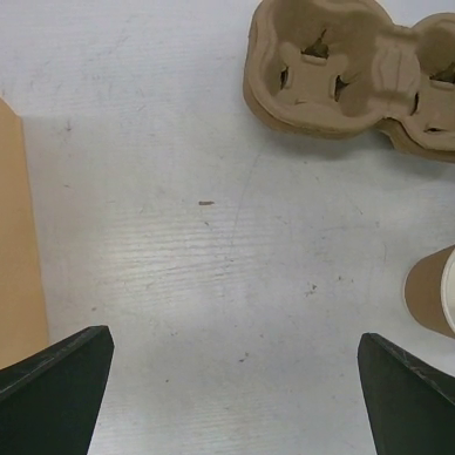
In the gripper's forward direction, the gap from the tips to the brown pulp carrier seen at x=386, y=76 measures 24 centimeters.
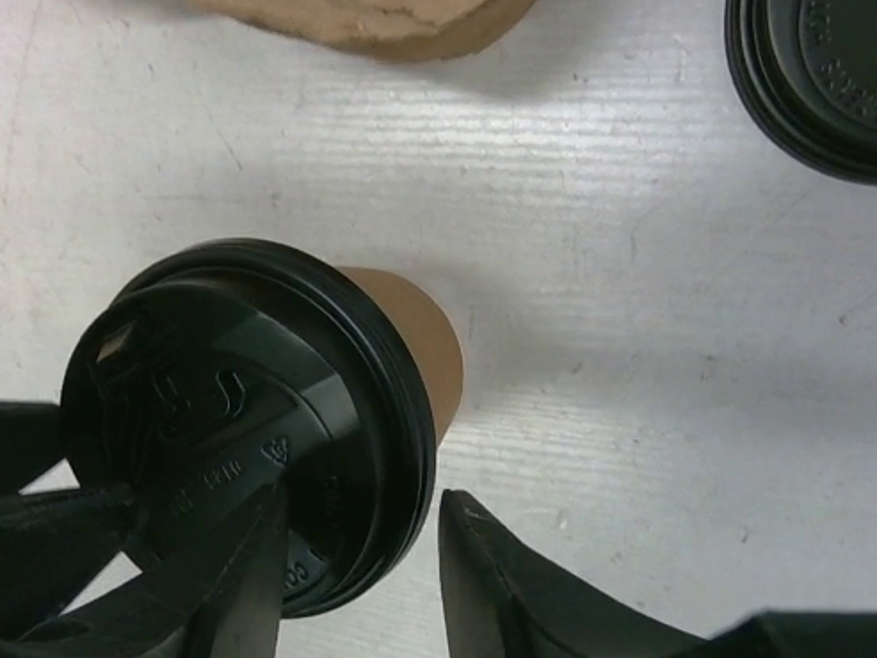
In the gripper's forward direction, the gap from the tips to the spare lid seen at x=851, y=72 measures 8 centimeters.
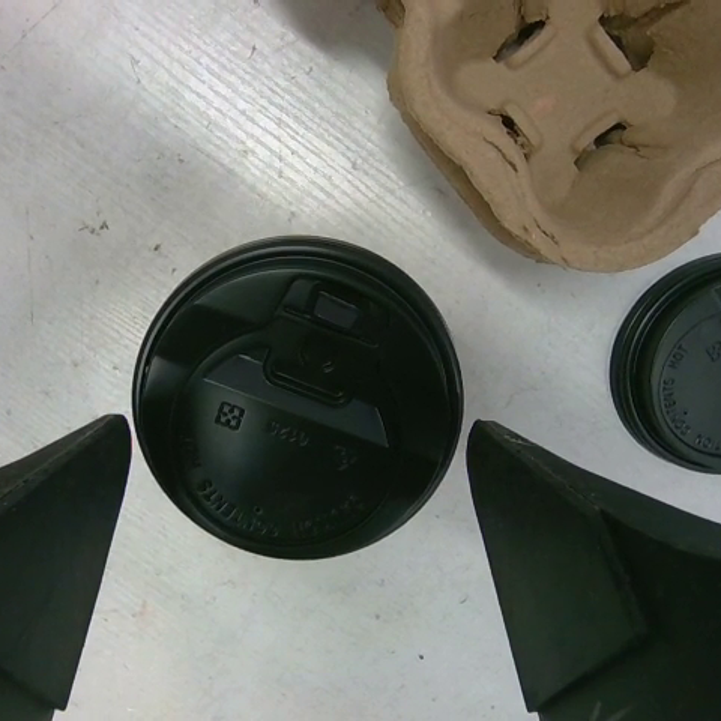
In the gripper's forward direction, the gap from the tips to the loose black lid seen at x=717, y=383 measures 6 centimeters.
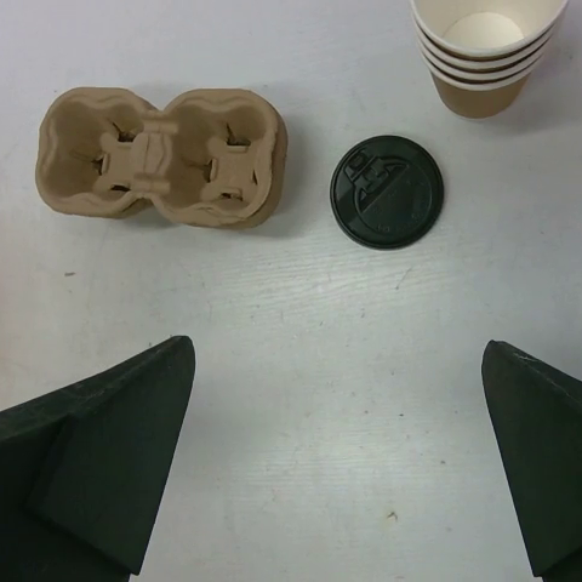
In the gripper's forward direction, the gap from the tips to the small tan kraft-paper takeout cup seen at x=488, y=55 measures 18 centimeters.
